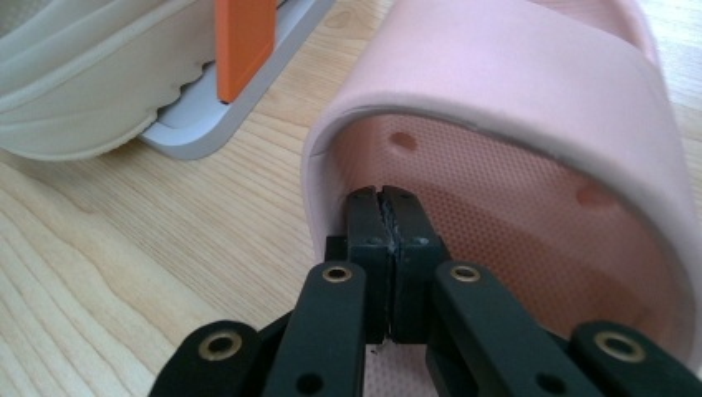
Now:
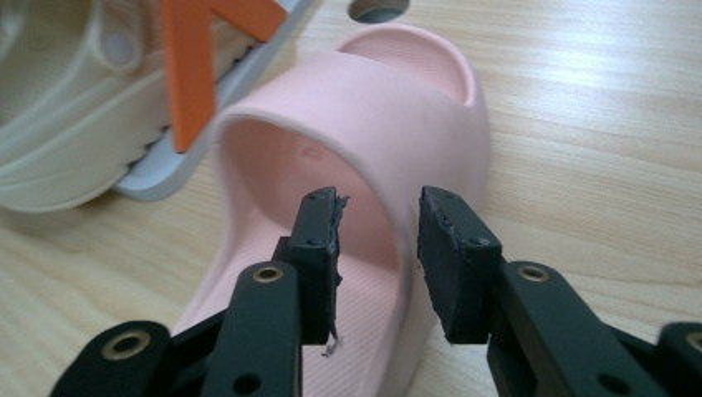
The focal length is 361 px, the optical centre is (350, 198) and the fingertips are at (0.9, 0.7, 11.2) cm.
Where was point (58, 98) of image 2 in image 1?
[68, 10]
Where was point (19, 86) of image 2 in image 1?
out of view
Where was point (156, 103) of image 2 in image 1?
[200, 29]
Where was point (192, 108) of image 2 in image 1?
[245, 42]
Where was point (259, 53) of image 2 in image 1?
out of view
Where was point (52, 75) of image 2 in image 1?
out of view
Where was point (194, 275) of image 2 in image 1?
[232, 270]
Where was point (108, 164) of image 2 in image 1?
[134, 107]
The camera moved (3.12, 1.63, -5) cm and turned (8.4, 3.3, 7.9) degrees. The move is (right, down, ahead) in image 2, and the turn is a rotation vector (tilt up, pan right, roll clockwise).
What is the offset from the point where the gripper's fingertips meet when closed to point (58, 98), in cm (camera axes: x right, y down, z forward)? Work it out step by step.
Same point in image 1: (68, 10)
Lens distortion: small
Without the rotation = (68, 10) rotated by (-8.4, -3.3, -7.9) degrees = (30, 106)
Parallax in x = 30 − 58 = -28 px
Pixels from centre = 30 − 350 = -320 px
Depth = (focal length × move right − pixels from centre × move ahead) ÷ parallax = (361 × 3.12 − (-320) × (-5)) ÷ (-28) = (1126.32 − 1600) ÷ (-28) = -473.68 ÷ (-28) = 16.9 cm
Right of the camera = (x − centre x) × depth ÷ focal length = (58 − 350) × 16.9 ÷ 361 = -13.7 cm
Down from the camera = (y − centre y) × depth ÷ focal length = (98 − 198) × 16.9 ÷ 361 = -4.7 cm
Offset = (right, down, depth) − fingertips = (-13.7, -4.7, 16.9) − (0.9, 0.7, 11.2) = (-14.6, -5.4, 5.7) cm
If I closed now, would that point be between the fingertips? no
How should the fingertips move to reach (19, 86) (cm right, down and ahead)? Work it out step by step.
Same point in image 1: out of view, so can't triangulate
Depth ≈ 21.3 cm
Right of the camera ≈ -19.7 cm
Down from the camera ≈ -6.6 cm
Offset = (right, down, depth) − fingertips = (-19.7, -6.6, 21.3) − (0.9, 0.7, 11.2) = (-20.6, -7.3, 10.1) cm
If I closed now, would that point be between the fingertips? no
